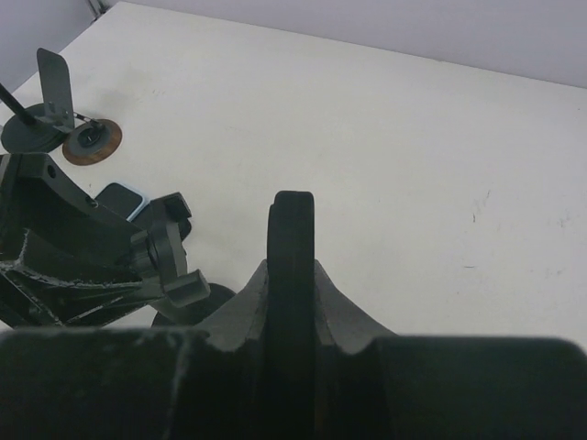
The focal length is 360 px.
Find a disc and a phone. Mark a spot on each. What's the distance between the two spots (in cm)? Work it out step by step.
Disc: at (78, 151), depth: about 54.2 cm
Phone: at (123, 201), depth: about 48.5 cm
Difference in the image plane: about 12.5 cm
Depth difference = 54.2 - 48.5 = 5.7 cm
Total distance = sqrt(difference in the image plane^2 + depth difference^2) = sqrt(12.5^2 + 5.7^2) = 13.7 cm
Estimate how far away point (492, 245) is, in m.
0.417
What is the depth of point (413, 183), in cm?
47.0
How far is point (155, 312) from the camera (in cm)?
41.1
